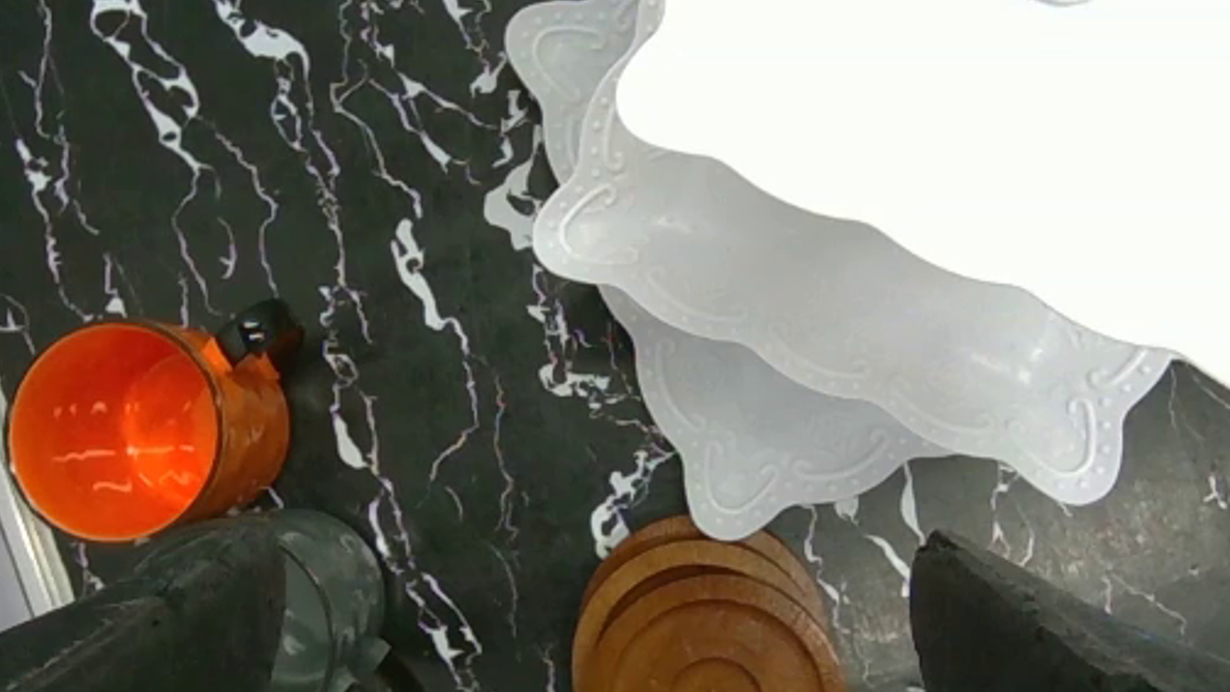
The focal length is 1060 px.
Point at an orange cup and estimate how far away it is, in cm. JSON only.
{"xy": [150, 414], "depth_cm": 48.1}
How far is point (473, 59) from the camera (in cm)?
47.9
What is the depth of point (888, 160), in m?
0.210
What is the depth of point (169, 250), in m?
0.489
